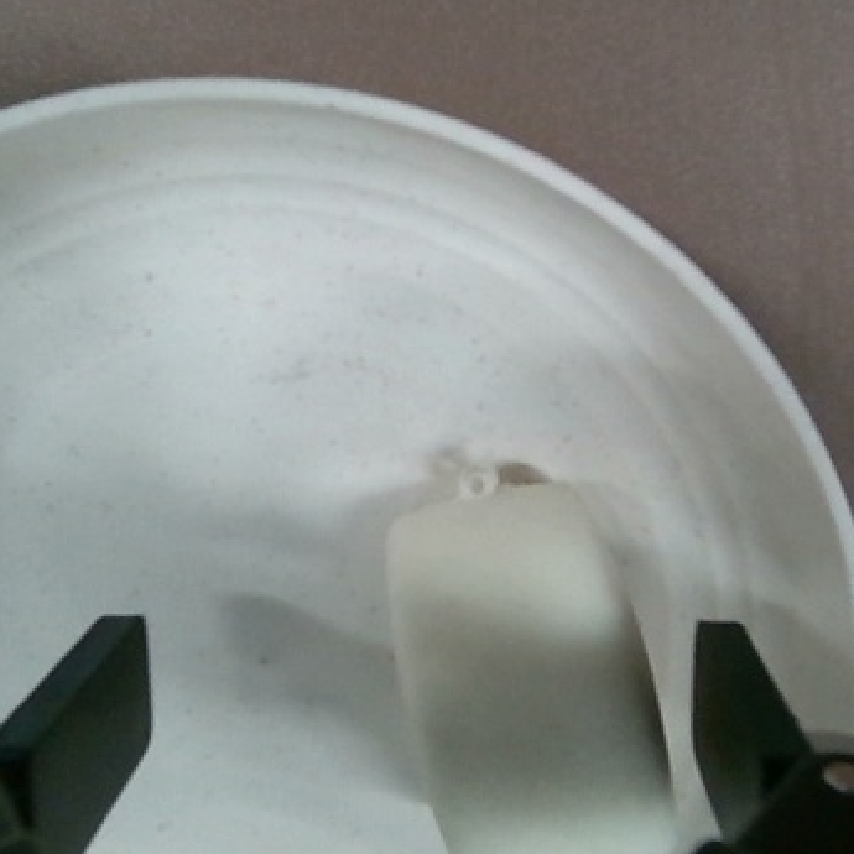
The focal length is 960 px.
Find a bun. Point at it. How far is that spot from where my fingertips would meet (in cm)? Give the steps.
Where the fingertips would meet: at (420, 680), depth: about 16.4 cm
Bun: at (523, 681), depth: about 13.8 cm
Ahead = object depth - fingertip depth = 13.8 - 16.4 = -2.6 cm
Right of the fingertips: about 1.7 cm
Down from the fingertips: about -1.0 cm
Straight-line distance = sqrt(ahead^2 + right^2 + down^2) = sqrt((-2.6)^2 + 1.7^2 + (-1.0)^2) = 3.3 cm
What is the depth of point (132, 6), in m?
0.155
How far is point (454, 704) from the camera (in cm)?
13.9
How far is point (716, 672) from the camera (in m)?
0.137
